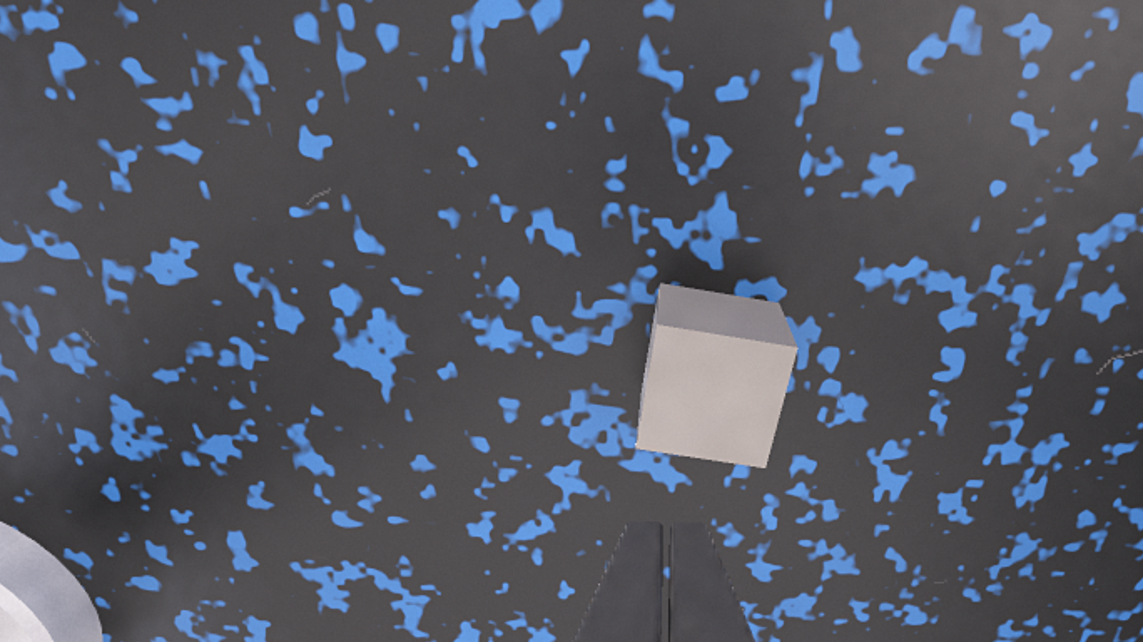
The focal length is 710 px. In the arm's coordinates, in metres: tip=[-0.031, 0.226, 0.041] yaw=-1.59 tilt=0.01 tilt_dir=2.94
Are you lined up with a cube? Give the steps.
Cube: pixel (714, 377)
Spot straight below the gripper: (669, 376)
Gap right in the image ~ 0.011 m
Gap up in the image ~ 0.000 m
Image right, in the arm's axes = (cos(yaw), sin(yaw)) = (cos(-1.59), sin(-1.59)) = (-0.019, -1.000)
Image up, in the arm's axes = (-sin(yaw), cos(yaw)) = (1.000, -0.019)
Move = gap right * image right + gap up * image up = 0.011 * (-0.019, -1.000) + 0.000 * (1.000, -0.019) = (0.000, -0.011) m
New position = tip + move = (-0.031, 0.226) + (0.000, -0.011) = (-0.031, 0.215) m
Distance to move = sqrt(0.000**2 + (-0.011)**2) = 0.011 m
Lined up (within 0.02 m)? 0.011 < 0.02, so yes
